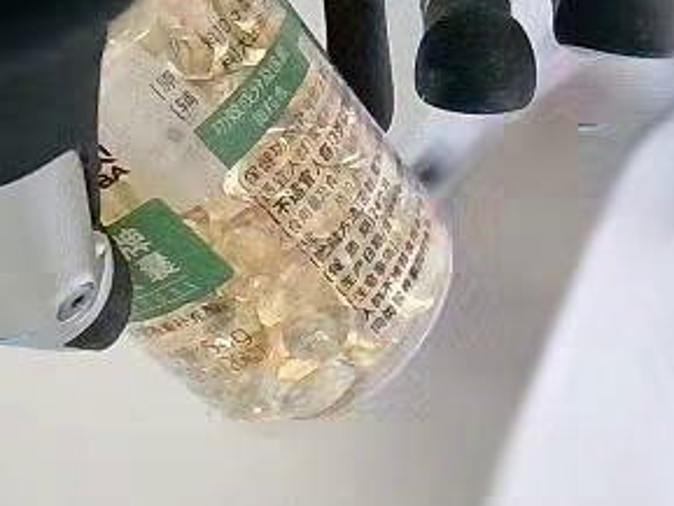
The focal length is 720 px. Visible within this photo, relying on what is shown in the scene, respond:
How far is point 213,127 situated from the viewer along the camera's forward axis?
0.281ft

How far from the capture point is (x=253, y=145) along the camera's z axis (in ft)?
0.291

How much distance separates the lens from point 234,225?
0.300 ft

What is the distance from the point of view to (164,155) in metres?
0.085

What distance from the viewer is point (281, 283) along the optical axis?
3.83 inches

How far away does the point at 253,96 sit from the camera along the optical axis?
0.286ft

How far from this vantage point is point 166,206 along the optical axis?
0.088 m

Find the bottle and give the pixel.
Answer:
(271,215)

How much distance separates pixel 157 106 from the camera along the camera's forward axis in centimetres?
8.3
